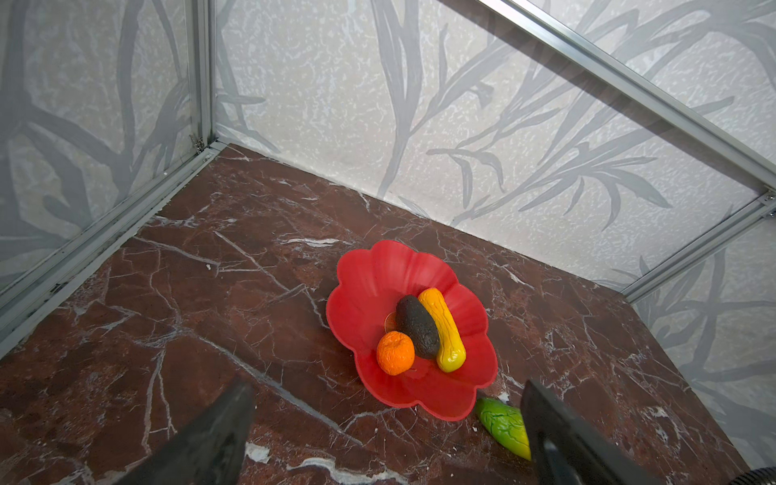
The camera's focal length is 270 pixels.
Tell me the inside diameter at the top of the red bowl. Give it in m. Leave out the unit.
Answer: 0.233
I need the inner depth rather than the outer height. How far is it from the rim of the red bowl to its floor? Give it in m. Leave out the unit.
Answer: 0.048
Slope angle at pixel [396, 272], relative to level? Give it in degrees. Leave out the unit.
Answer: 42
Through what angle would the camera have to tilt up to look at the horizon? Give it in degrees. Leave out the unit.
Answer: 38
